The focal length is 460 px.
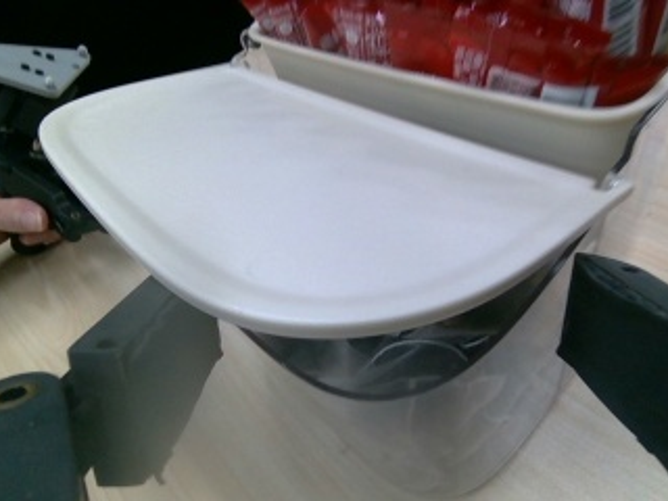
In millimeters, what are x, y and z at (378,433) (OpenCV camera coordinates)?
(13, 52, 130)

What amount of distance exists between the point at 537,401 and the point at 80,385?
0.15m

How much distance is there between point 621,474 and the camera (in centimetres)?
16.7

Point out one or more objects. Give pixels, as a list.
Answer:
- clear bin [431,416]

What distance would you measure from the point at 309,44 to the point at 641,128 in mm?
117

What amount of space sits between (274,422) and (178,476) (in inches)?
2.04

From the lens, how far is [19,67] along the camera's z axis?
0.906 ft

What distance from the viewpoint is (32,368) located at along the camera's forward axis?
0.29 m

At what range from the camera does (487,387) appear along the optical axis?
0.12 m

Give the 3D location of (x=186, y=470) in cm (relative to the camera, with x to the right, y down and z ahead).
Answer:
(-7.1, 10.6, 22.0)

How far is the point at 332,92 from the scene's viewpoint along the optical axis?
0.17 m

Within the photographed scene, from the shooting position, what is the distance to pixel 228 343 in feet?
0.87

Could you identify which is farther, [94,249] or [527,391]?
[94,249]

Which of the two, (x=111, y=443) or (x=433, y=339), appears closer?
(x=111, y=443)

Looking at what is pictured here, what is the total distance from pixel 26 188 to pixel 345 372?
0.871ft

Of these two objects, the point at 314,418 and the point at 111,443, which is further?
the point at 314,418

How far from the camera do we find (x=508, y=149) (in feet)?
0.40

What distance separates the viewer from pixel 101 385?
0.215ft
